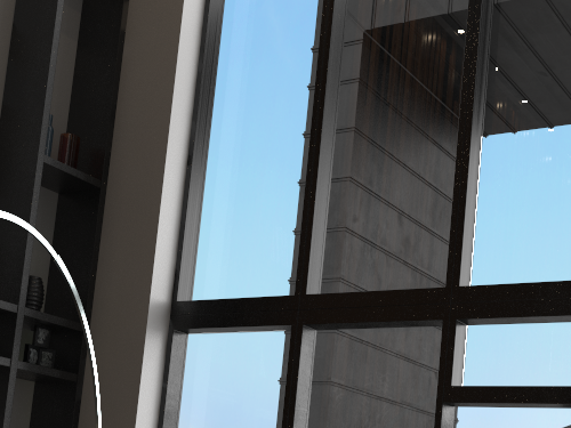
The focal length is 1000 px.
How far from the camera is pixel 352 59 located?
5.49m

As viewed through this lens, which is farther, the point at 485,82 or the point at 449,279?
the point at 485,82

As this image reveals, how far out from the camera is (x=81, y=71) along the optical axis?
6.24 m

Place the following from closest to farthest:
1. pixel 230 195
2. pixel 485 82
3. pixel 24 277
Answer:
1. pixel 485 82
2. pixel 24 277
3. pixel 230 195

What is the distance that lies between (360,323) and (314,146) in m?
1.00

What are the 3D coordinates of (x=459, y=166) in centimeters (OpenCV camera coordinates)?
(82, -23, 478)

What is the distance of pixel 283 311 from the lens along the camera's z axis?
512 cm

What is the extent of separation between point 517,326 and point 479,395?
37 cm

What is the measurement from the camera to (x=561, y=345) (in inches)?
169

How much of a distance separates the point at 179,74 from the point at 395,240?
5.43 feet

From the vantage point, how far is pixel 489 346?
14.8 ft

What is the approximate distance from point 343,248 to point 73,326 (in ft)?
5.12

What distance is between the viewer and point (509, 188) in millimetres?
4700

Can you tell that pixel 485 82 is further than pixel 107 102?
No

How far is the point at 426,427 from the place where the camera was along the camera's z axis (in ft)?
15.0

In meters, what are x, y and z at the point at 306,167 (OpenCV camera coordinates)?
(0.12, -0.24, 5.45)

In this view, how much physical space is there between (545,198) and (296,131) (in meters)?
1.53

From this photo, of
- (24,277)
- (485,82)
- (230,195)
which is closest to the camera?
(485,82)

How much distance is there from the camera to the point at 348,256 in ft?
16.8

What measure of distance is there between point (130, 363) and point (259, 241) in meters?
0.95

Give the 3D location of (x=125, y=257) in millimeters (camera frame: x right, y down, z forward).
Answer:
(-870, 247, 5655)

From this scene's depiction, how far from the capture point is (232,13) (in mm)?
6108

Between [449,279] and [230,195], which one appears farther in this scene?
[230,195]
